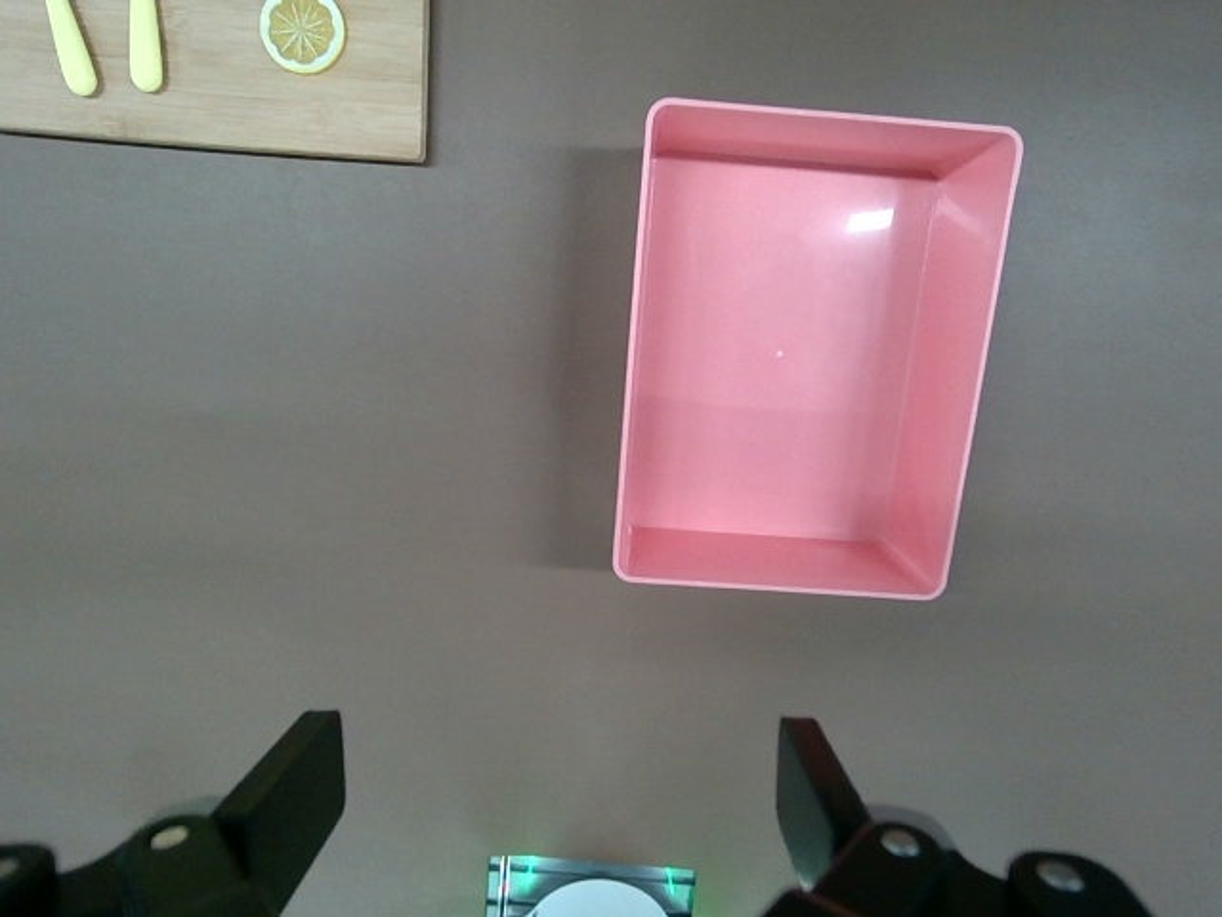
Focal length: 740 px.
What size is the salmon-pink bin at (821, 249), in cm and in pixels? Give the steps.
Physical span ≈ 31.7 cm
Edges: (795, 591), (835, 113)
Apparent span = √((835 - 795)² + (591 - 113)²) = 480 px
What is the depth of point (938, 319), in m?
0.541
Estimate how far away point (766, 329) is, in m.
0.578
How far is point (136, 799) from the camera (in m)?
0.667
